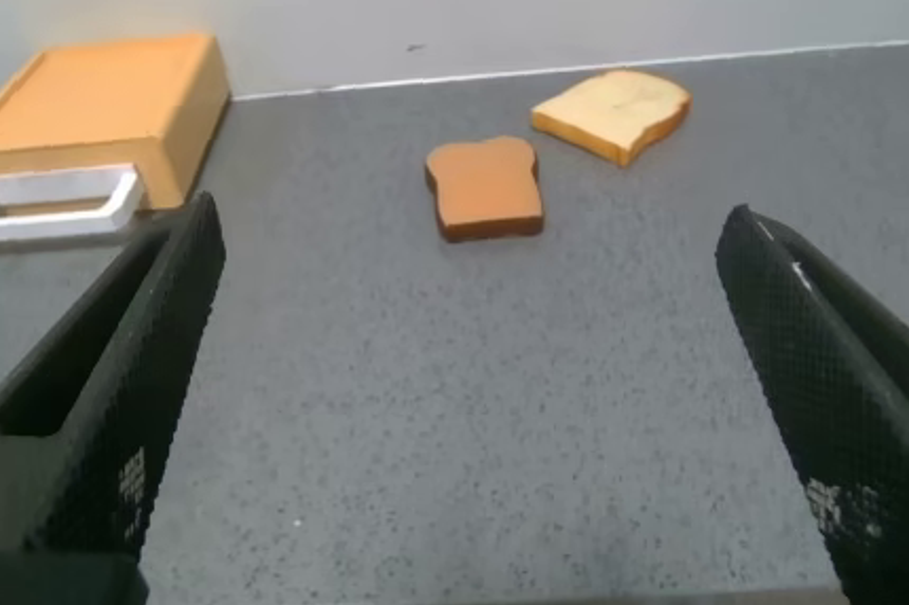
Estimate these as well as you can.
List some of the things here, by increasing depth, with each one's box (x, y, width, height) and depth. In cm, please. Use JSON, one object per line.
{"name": "brown toy bread slice", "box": [427, 135, 116, 106], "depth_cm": 56.2}
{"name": "yellow bread slice", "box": [533, 70, 158, 97], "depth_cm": 63.5}

